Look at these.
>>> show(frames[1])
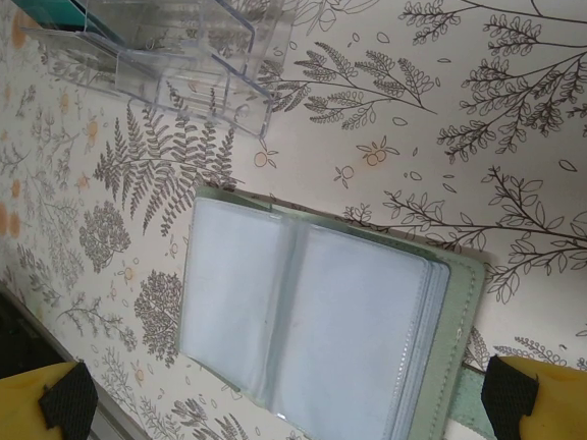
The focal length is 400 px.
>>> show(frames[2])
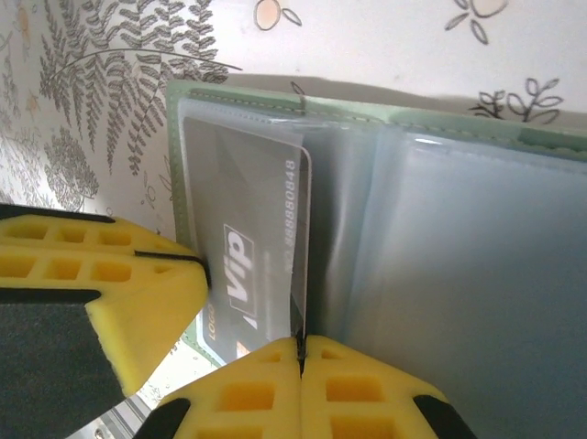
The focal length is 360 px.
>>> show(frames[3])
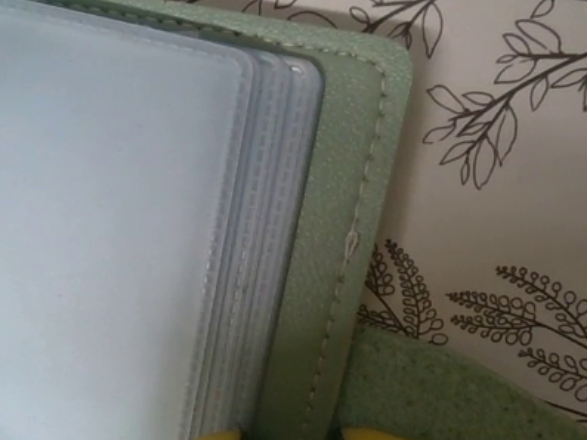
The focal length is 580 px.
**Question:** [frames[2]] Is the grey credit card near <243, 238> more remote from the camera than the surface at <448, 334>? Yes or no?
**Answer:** yes

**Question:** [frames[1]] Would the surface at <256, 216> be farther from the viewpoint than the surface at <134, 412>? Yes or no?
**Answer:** no

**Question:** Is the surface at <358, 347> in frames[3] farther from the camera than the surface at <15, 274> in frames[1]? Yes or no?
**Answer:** no

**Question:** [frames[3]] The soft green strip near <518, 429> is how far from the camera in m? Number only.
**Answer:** 0.084

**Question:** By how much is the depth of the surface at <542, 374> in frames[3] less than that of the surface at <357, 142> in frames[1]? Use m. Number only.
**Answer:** 0.091

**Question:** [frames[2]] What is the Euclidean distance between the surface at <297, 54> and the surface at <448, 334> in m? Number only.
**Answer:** 0.073

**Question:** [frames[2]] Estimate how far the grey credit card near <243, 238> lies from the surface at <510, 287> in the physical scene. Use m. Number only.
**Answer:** 0.065

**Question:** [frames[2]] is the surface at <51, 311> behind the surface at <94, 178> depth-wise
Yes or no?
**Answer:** no

